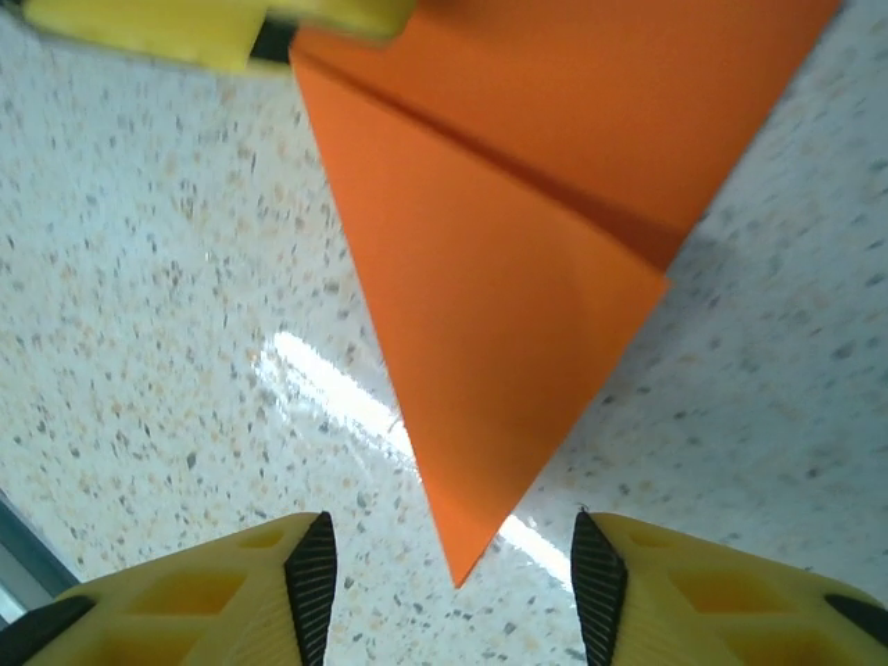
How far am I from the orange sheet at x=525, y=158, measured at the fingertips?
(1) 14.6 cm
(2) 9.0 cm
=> (2) 9.0 cm
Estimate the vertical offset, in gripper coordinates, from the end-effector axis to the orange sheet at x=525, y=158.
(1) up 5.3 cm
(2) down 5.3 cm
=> (1) up 5.3 cm
